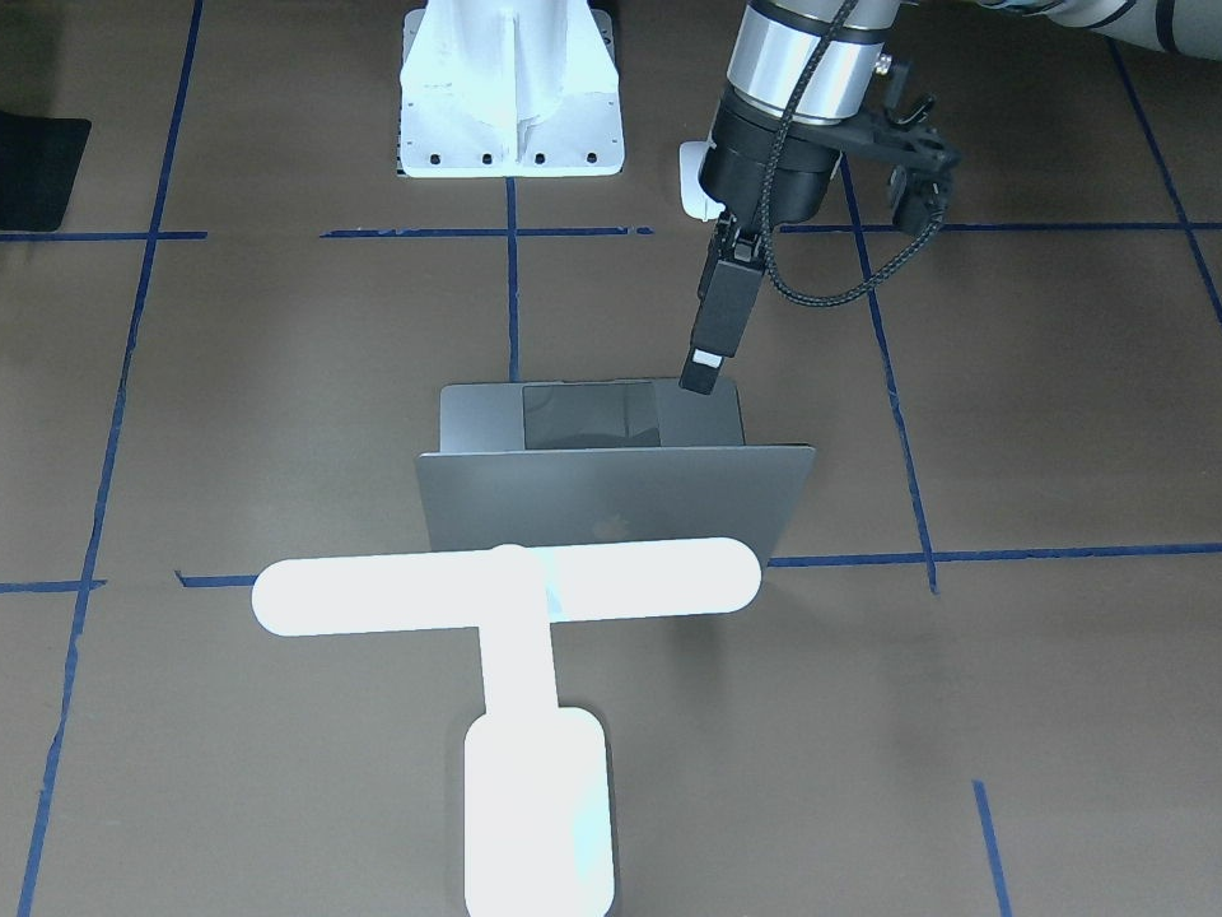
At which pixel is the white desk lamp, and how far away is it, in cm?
(537, 832), 42.4 cm
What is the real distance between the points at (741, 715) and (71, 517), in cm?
65.7
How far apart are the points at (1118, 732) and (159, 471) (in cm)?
93.3
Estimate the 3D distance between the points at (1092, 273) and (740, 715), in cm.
67.2
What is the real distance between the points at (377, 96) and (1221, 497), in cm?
103.7
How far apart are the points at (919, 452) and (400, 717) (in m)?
0.578
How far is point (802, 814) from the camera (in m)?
0.754
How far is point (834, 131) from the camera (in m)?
0.468
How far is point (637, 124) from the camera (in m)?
1.066
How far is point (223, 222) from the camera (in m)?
0.982
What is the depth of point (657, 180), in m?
1.033
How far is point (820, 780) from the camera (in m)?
0.770
